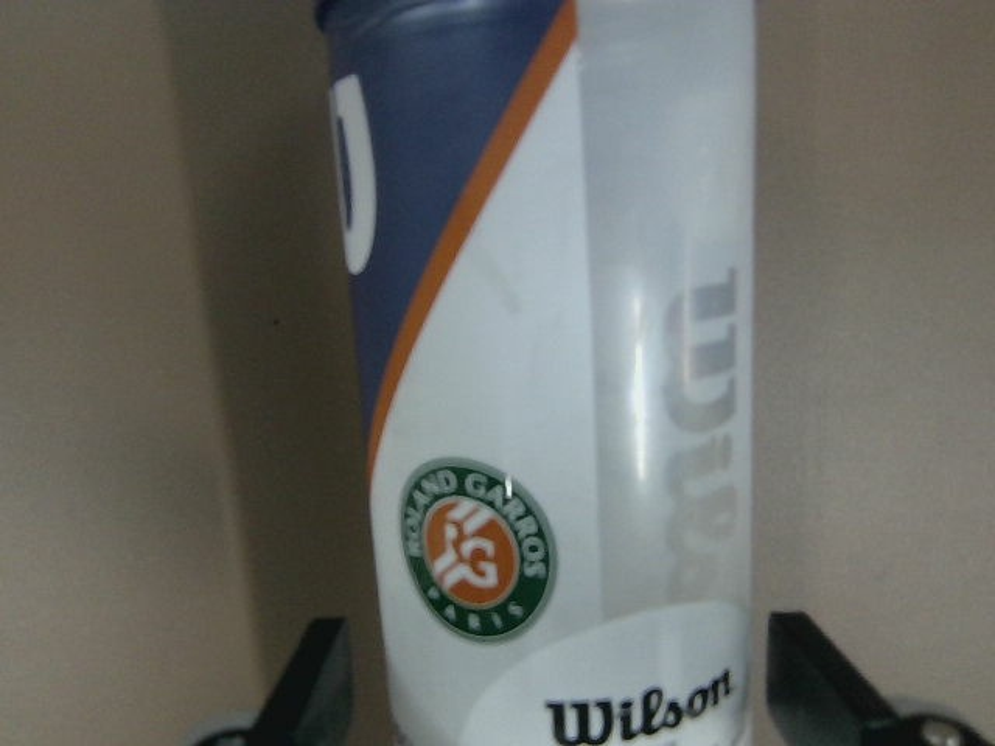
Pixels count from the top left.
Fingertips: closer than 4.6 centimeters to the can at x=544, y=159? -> No
